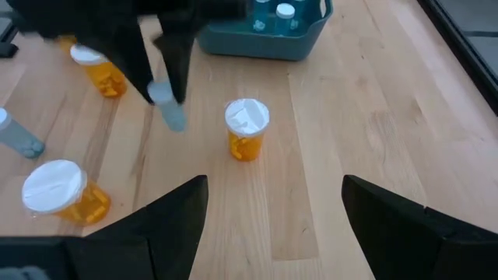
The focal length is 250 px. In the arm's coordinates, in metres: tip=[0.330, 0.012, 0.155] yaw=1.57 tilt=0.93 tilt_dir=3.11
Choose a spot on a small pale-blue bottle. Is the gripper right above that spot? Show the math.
Small pale-blue bottle: at (169, 108)
Going straight down, the gripper lands at: (254, 250)
Offset right in the picture: about -0.087 m
Offset up in the picture: about 0.116 m
Picture right, in the arm's axes = (cos(yaw), sin(yaw)) = (cos(1.57), sin(1.57)) = (0.001, 1.000)
Picture up, in the arm's axes = (-sin(yaw), cos(yaw)) = (-1.000, 0.001)
Move = offset right * picture right + offset up * picture up = -0.087 * (0.001, 1.000) + 0.116 * (-1.000, 0.001) = (-0.116, -0.087) m
Goal = tip + move = (0.330, 0.012) + (-0.116, -0.087) = (0.214, -0.075) m
Length of the move = sqrt((-0.116)^2 + (-0.087)^2) = 0.145 m
Lined up (within 0.02 m)? 0.145 >= 0.02, so no
